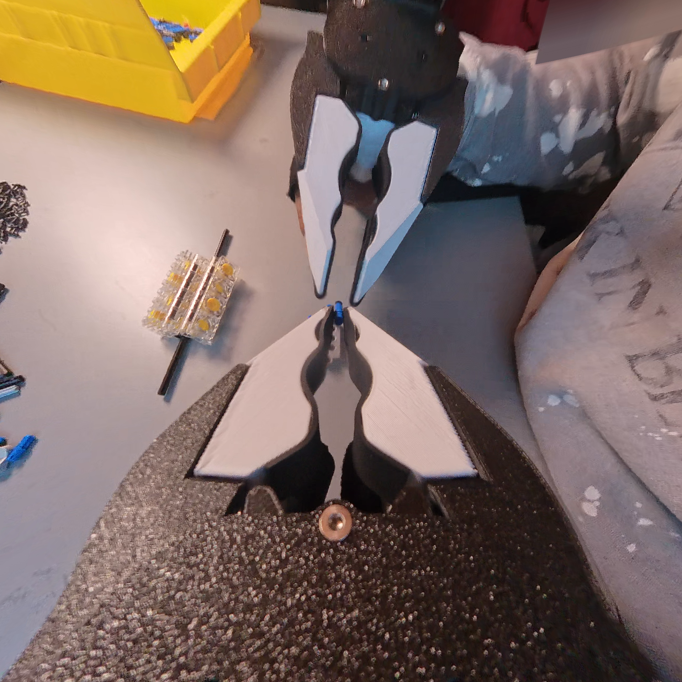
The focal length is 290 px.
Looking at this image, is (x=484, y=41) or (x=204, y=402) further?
(x=484, y=41)

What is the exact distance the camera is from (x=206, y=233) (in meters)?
0.26

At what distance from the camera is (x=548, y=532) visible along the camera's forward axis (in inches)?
2.15

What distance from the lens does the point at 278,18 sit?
16.94 inches

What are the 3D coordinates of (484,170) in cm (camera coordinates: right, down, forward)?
(13.8, -16.4, 27.6)

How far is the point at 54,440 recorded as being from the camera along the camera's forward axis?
0.18m

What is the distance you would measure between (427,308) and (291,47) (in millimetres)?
435

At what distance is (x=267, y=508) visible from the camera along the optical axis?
0.06m

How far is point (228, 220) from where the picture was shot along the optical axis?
0.27 meters

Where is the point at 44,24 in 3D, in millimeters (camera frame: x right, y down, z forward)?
(-261, -278, 252)

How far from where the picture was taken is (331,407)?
8.13 inches

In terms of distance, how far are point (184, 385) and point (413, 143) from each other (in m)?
0.21

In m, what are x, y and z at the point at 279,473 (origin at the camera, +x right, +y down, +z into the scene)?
(-0.014, 0.031, 0.066)

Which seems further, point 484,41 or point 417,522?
point 484,41

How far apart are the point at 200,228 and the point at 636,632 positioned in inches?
16.33

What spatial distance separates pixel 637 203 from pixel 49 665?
300 millimetres

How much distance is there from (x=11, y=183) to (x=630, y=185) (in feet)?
1.64

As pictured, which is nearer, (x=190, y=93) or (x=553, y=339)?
(x=553, y=339)

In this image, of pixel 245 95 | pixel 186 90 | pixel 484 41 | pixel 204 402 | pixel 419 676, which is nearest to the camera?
pixel 419 676

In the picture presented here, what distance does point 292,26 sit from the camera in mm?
423

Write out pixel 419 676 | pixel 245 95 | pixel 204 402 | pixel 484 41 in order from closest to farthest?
pixel 419 676
pixel 204 402
pixel 245 95
pixel 484 41

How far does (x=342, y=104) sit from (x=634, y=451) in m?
0.25

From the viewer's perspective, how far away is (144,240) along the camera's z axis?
0.25 meters
